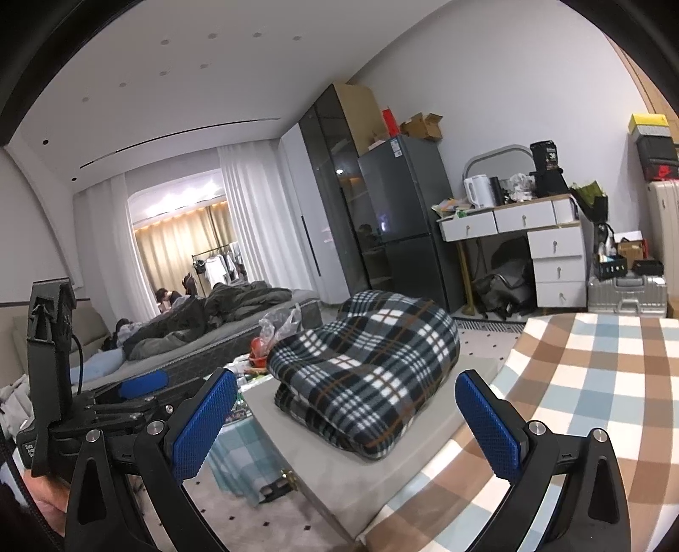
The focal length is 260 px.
| camera depth of the spot at (547,264) | 113 centimetres. |
| the spot at (397,85) rearward offset from the spot at (159,356) | 57 centimetres. |
| the spot at (346,77) vs the spot at (497,325) closest | The spot at (497,325). |
| range to the spot at (234,165) | 263 centimetres. |
| depth of the spot at (464,249) | 169 centimetres. |
| distance from the spot at (497,325) to the spot at (234,165) | 308 centimetres. |
